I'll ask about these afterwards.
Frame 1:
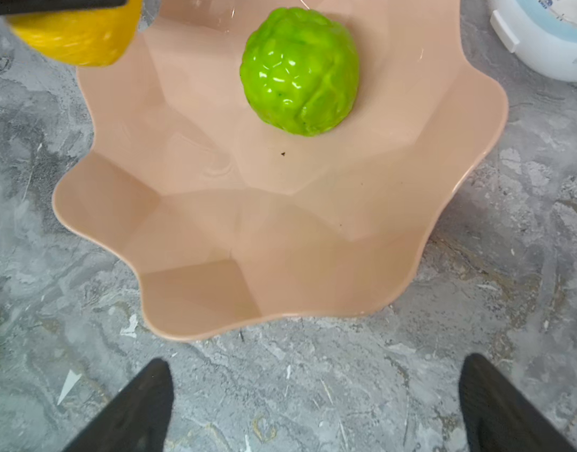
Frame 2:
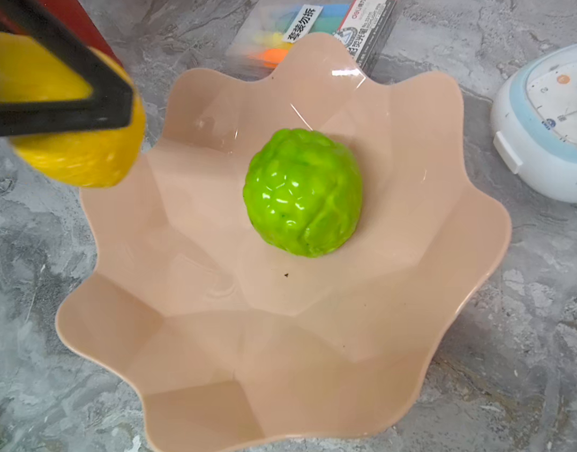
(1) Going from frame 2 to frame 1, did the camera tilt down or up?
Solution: down
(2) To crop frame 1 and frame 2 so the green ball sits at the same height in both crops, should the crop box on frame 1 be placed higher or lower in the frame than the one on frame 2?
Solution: higher
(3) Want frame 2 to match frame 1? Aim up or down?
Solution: down
